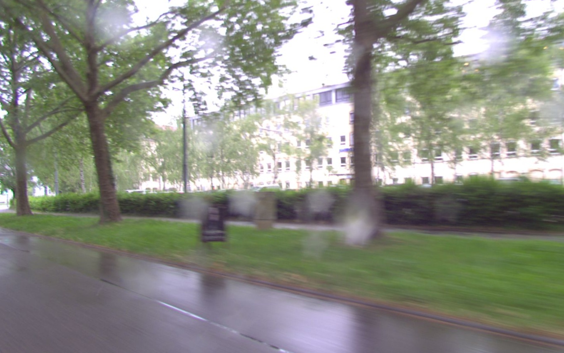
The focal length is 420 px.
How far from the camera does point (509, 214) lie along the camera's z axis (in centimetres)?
1215

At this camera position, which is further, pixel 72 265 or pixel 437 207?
pixel 437 207

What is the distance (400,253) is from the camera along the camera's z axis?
350 inches

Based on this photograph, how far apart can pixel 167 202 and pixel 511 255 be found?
22.6 m

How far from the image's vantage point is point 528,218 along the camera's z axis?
38.6ft

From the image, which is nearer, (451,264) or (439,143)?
(451,264)

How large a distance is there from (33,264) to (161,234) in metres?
5.56

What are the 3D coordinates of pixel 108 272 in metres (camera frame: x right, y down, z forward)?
(-8.14, 4.43, 20.23)

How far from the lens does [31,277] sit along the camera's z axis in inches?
349

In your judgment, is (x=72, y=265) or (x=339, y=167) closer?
(x=72, y=265)

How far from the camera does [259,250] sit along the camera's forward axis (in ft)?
34.9

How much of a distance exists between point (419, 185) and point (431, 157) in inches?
676

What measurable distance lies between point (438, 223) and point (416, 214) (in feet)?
2.57

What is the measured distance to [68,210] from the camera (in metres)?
38.1

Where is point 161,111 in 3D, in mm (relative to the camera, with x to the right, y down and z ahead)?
(-7572, -4028, 27388)

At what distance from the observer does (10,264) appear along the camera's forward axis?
36.5 feet

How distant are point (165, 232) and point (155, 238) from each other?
2.37 m

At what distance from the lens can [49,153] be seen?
43.5 meters

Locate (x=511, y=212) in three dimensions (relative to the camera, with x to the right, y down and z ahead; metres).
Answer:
(7.26, 1.09, 12.50)

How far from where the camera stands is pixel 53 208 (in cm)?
4137

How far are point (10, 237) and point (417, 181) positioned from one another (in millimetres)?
19141

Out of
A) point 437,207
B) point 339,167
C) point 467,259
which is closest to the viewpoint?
point 467,259

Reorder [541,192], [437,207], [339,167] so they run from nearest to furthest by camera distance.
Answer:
[541,192] → [437,207] → [339,167]
